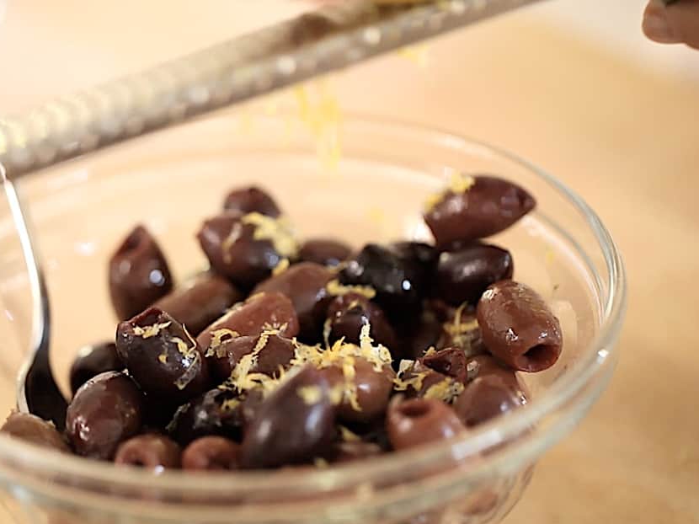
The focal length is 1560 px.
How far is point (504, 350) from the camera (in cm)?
34.9
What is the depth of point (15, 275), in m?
0.41
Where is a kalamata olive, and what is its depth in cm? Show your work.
Location: (477, 210)
Opposite edges: (428, 225), (529, 194)
Size in pixels = √((529 - 428)² + (225 - 194)²) = 106 px
True size ≈ 2.6 cm
Depth = focal length · true size / size in pixels = 1560 · 2.6 / 106 = 38.3 cm
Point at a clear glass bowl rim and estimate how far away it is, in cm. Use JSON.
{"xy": [322, 477], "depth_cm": 28.2}
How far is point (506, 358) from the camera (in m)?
0.35
